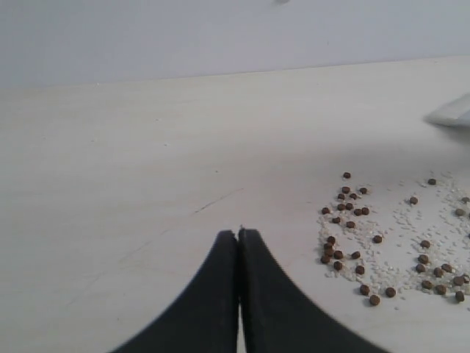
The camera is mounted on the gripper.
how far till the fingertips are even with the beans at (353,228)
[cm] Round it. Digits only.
21
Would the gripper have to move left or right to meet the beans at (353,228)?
right
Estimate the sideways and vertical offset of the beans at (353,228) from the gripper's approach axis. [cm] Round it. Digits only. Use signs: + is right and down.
11, 11
